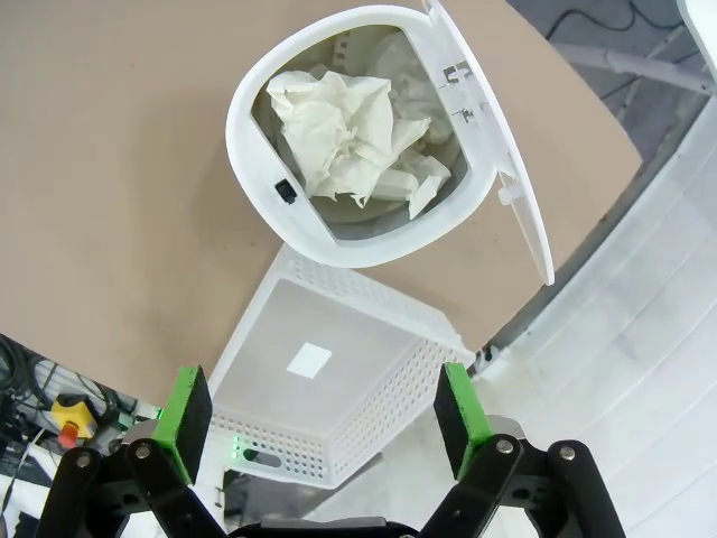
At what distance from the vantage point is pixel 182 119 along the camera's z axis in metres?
0.295

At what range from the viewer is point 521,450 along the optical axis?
93 mm

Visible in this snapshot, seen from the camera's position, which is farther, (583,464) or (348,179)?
(348,179)

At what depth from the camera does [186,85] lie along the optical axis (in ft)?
0.915

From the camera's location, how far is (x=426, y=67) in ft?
0.603

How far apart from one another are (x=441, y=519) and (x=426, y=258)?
33.8 cm

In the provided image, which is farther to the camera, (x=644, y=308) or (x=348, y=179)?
(x=644, y=308)

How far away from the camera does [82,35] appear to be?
234 mm

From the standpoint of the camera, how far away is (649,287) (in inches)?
46.54

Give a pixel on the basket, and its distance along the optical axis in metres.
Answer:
[381, 414], 0.476 metres

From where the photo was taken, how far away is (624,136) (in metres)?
0.346

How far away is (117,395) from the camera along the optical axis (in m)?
0.660

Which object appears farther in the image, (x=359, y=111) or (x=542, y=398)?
(x=542, y=398)

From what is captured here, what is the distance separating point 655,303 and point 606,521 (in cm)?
143.9

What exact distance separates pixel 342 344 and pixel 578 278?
1.381m

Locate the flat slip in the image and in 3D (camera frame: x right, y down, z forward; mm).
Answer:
[307, 361], at (-58, 94, 457)

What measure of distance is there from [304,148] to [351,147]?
0.99 inches

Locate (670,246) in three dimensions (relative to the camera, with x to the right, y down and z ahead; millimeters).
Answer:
(1117, -118, 1153)

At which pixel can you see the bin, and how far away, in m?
[241,135], 0.183 m

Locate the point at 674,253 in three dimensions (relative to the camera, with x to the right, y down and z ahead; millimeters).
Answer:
(1114, -88, 1125)
